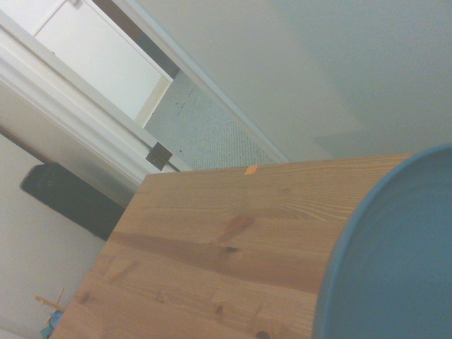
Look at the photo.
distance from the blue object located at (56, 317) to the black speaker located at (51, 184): 0.68 metres
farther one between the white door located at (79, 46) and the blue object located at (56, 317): the white door
